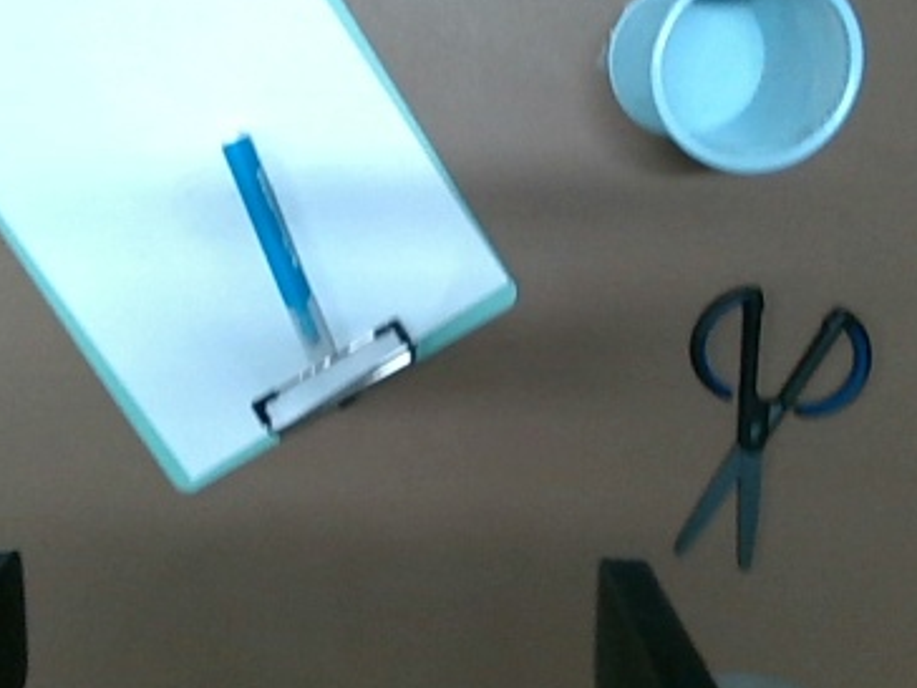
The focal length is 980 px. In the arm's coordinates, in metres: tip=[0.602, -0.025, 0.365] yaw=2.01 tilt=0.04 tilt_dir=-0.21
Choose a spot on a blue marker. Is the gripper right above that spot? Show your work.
Blue marker: pixel (245, 167)
Spot straight below the gripper: (374, 238)
Offset right in the image ≈ -0.065 m
Offset up in the image ≈ 0.040 m
Image right, in the arm's axes = (cos(yaw), sin(yaw)) = (cos(2.01), sin(2.01)) = (-0.425, 0.905)
Image up, in the arm's axes = (-sin(yaw), cos(yaw)) = (-0.905, -0.425)
Move = offset right · image right + offset up · image up = -0.065 · (-0.425, 0.905) + 0.040 · (-0.905, -0.425) = (-0.009, -0.076) m
New position = tip + move = (0.602, -0.025) + (-0.009, -0.076) = (0.593, -0.101) m
Length of the move = √((-0.009)² + (-0.076)²) = 0.077 m
Lined up (within 0.02 m)? 0.077 ≥ 0.02, so no
